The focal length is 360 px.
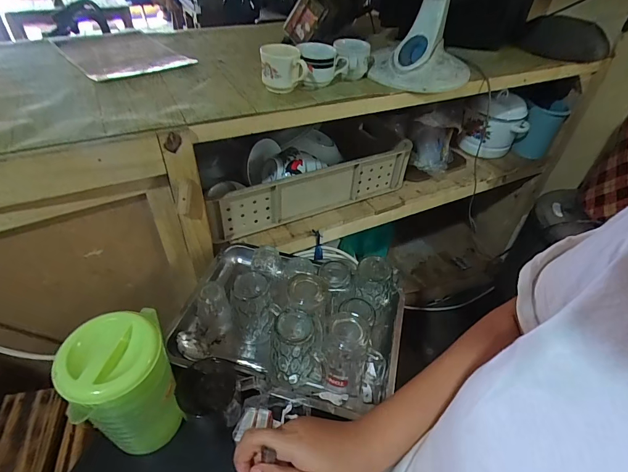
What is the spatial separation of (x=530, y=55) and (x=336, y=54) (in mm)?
718

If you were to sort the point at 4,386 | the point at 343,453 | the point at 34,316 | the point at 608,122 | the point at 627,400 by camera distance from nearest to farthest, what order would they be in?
the point at 627,400 < the point at 343,453 < the point at 34,316 < the point at 4,386 < the point at 608,122

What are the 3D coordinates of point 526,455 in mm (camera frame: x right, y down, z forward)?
(105, 108, 178)

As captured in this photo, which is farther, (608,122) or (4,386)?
(608,122)

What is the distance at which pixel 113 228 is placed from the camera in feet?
2.253

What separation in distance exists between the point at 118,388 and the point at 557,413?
40.3 cm

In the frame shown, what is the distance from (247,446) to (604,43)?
158.8 cm

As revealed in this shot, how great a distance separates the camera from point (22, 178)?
1.759 feet

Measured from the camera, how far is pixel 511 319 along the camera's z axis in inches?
14.43

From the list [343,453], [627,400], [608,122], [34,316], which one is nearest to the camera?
[627,400]

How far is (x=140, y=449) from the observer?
19.78 inches

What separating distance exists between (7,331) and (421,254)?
1364 mm

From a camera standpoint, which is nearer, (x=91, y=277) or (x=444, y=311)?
(x=91, y=277)

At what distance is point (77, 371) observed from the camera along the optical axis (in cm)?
38.7

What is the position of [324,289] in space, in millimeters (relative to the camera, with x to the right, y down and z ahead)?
(18, 89, 604)

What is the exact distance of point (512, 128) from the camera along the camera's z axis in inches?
46.23

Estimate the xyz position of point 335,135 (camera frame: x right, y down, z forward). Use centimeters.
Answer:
(6.5, -30.6, 110.5)

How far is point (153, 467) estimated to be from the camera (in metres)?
0.563

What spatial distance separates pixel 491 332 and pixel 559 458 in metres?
0.205

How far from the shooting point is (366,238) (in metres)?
1.467

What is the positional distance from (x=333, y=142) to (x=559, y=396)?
0.994 metres

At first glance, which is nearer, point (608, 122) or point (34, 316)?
point (34, 316)

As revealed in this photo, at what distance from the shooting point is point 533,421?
183 millimetres
